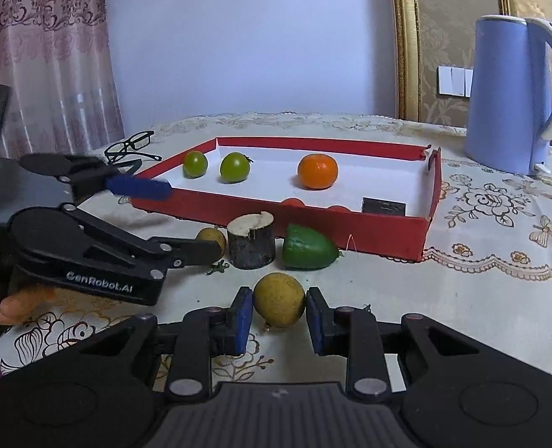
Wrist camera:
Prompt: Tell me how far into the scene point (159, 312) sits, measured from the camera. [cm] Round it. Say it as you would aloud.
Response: nineteen centimetres

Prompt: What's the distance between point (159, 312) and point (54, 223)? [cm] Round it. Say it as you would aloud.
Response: nine centimetres

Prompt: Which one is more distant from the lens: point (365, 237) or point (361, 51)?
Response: point (361, 51)

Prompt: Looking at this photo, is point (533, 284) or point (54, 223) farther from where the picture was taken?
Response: point (533, 284)

